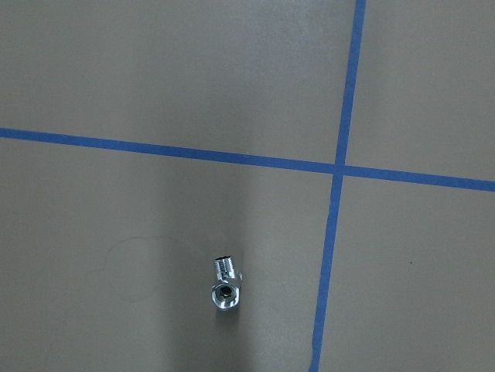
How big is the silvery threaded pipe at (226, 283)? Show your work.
Actual size: about 4.9 cm
Endpoints: (224, 310), (229, 255)
Apparent size = sqrt((229 - 224)^2 + (310 - 255)^2) = 55 px
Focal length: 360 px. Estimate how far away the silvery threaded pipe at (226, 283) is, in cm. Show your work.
Depth = focal length * actual size / apparent size = 360 * 4.9 / 55 = 32.1 cm
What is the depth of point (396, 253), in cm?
35.5
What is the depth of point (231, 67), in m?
0.363
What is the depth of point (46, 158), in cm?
38.0
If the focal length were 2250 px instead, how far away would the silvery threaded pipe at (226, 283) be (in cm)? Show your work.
Depth = focal length * actual size / apparent size = 2250 * 4.9 / 55 = 200.5 cm
